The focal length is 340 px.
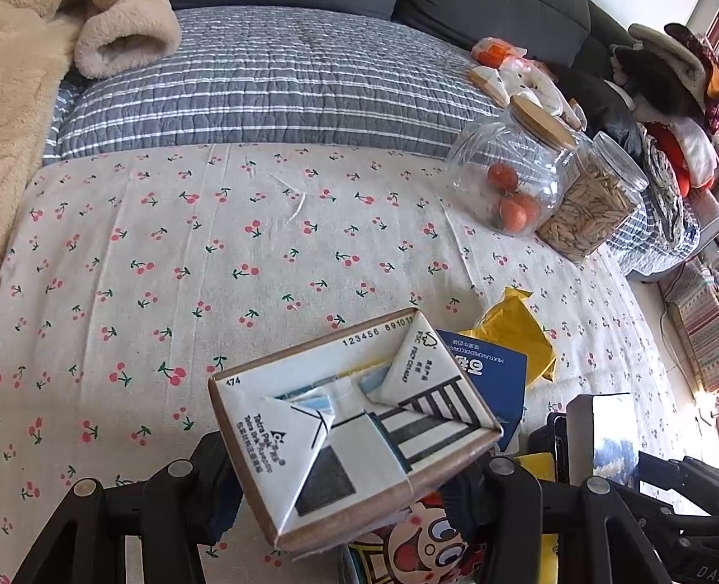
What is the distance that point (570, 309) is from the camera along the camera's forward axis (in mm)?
325

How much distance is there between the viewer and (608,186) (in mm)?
297

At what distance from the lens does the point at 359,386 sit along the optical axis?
0.081 metres

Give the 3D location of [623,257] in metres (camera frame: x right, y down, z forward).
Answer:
(0.706, -0.103, 0.714)

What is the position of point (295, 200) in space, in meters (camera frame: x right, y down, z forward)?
(-0.055, -0.080, 0.289)

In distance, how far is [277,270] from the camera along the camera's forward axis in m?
0.247

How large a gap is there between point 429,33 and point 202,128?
0.682 m

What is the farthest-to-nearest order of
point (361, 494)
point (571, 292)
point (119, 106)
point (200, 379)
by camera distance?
point (571, 292) → point (119, 106) → point (200, 379) → point (361, 494)

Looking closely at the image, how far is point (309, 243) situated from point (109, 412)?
192 millimetres

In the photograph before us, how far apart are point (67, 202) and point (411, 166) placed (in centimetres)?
35.3

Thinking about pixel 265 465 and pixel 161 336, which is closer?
pixel 265 465

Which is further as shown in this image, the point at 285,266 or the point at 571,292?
the point at 571,292

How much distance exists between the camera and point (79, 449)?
13.7 centimetres

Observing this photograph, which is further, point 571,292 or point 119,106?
point 571,292

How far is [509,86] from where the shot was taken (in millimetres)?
456

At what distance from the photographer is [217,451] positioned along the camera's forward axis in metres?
0.077

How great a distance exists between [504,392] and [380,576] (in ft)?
0.388

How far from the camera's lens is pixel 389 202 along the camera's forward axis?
0.322 metres

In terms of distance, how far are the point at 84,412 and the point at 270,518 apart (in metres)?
0.179

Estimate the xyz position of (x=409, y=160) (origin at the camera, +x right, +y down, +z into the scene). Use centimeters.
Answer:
(5.7, -15.0, 36.7)

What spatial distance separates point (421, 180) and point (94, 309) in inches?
12.90

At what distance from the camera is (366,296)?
0.844ft

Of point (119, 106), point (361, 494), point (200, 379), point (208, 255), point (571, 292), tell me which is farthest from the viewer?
point (571, 292)
